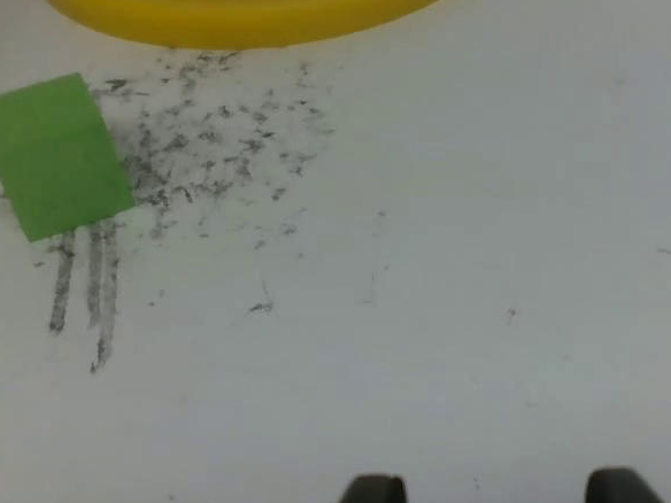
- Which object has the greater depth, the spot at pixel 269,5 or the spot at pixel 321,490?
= spot at pixel 269,5
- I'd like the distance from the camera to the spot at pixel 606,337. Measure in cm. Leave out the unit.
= 26.3
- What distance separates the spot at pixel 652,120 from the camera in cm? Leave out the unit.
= 32.6
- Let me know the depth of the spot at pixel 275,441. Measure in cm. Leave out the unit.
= 25.2
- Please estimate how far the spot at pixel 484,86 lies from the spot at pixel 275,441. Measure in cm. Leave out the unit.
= 15.6
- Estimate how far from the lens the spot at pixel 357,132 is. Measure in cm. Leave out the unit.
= 33.9
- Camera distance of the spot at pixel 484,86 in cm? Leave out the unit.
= 35.0
